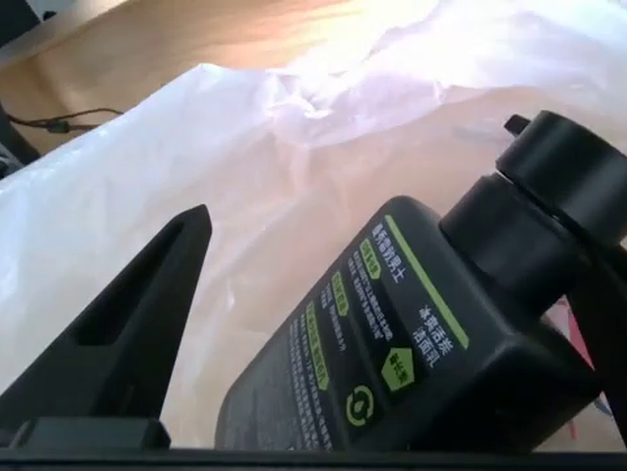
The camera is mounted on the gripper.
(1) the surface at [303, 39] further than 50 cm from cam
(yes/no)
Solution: no
